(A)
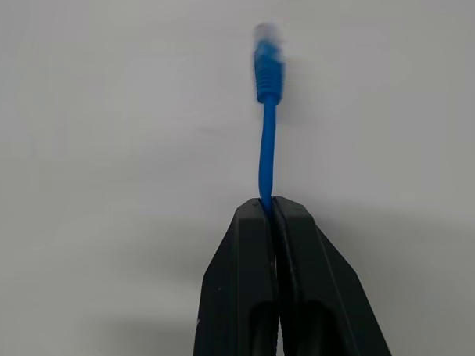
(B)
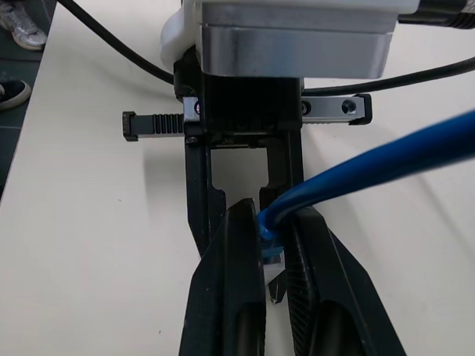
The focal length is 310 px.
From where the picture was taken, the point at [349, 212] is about 179mm away.
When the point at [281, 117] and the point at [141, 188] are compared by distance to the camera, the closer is the point at [281, 117].
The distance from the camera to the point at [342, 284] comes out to 63mm.
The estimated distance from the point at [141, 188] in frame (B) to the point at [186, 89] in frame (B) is 73mm.
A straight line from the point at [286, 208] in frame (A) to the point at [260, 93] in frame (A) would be 41mm long.
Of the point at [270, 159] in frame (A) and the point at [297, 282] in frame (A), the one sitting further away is the point at [270, 159] in frame (A).
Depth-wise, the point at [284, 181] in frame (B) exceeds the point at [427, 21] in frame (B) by 43mm.
